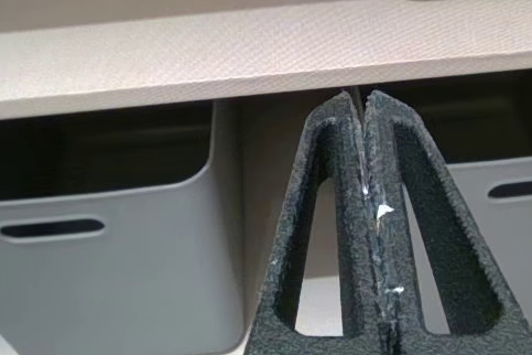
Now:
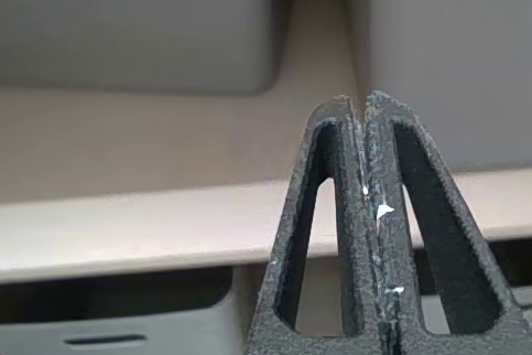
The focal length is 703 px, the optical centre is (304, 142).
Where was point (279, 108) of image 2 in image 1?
out of view
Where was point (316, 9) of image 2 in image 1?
out of view
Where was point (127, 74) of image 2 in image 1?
out of view
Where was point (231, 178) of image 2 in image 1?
[204, 6]
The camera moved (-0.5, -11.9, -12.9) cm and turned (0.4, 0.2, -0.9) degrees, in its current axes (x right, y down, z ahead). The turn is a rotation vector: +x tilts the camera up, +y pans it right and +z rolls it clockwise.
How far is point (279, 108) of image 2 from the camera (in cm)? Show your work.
Same point in image 1: out of view, so can't triangulate
Depth ≈ 64.8 cm
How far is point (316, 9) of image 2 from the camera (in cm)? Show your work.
Same point in image 1: out of view, so can't triangulate
Depth ≈ 74.6 cm
